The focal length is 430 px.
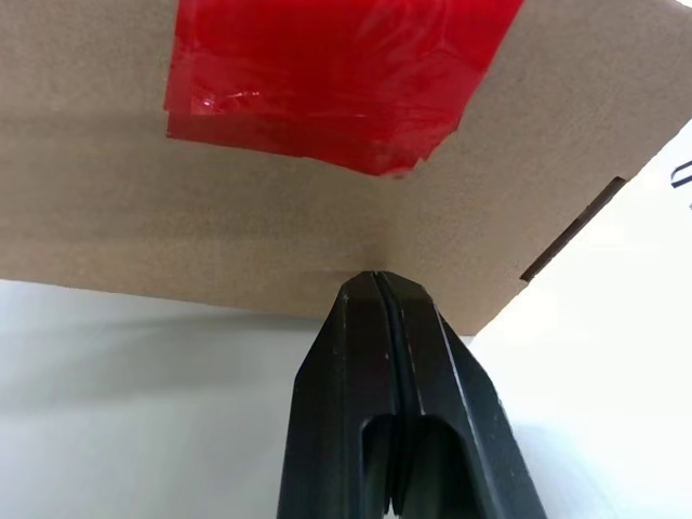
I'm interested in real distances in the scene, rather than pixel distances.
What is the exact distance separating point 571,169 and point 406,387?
0.06 m

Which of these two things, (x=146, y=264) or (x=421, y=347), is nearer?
(x=421, y=347)

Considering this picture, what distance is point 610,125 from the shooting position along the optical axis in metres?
0.08

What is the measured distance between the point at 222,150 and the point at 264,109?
1.1cm

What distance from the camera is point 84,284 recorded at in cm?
9.9

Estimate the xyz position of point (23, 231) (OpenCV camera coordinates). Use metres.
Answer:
(-0.066, -0.006, 0.086)

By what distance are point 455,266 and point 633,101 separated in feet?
0.15

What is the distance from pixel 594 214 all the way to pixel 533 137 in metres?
0.03

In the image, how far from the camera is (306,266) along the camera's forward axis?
96 millimetres

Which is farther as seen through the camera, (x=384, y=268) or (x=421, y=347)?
(x=384, y=268)

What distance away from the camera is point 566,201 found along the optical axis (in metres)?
0.09

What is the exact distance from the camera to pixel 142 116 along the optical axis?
0.07m

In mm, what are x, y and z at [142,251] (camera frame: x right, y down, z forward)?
(-43, -2, 90)

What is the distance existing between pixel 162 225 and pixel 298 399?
4.6cm

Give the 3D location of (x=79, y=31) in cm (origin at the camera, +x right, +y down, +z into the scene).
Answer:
(-3.8, -3.3, 6.0)

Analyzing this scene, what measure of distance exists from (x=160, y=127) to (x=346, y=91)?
0.03 meters

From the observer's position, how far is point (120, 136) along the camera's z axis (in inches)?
2.78

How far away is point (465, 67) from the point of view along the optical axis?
65 mm

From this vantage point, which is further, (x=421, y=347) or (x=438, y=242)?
(x=438, y=242)

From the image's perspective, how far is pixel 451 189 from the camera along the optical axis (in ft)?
0.27

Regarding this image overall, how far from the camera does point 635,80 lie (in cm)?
7.1
